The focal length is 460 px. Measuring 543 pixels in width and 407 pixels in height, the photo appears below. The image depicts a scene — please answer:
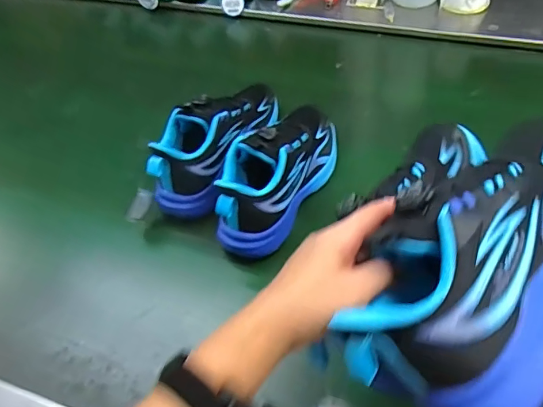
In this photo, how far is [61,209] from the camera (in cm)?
98.5

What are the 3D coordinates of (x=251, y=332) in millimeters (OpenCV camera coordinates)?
(-12, 76, 270)

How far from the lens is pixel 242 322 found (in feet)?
0.90

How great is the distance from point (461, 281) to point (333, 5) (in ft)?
2.55

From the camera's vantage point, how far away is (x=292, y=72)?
3.497 feet

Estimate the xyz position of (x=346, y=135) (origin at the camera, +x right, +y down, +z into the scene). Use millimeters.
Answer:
(189, -171, 1162)

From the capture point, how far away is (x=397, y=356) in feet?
0.87

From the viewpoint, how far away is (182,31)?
99.8cm

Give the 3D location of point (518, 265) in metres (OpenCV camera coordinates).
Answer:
(0.150, 0.038, 0.275)

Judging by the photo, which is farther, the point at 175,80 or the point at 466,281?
the point at 175,80

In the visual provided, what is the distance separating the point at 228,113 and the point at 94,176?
0.52 metres

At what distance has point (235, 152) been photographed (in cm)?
54.6

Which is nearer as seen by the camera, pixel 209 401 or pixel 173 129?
pixel 209 401

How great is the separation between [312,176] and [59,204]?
2.067 feet

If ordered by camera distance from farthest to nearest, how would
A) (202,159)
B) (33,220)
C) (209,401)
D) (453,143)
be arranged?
1. (33,220)
2. (202,159)
3. (453,143)
4. (209,401)

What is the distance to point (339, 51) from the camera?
3.325ft

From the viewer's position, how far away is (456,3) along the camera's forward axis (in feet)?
2.74

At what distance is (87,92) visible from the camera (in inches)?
37.33

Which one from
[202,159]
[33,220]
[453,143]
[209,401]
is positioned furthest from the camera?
[33,220]

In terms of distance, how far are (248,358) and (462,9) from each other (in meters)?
0.81

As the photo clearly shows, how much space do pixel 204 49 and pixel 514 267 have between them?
86.2 centimetres

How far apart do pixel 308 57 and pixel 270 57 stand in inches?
3.39
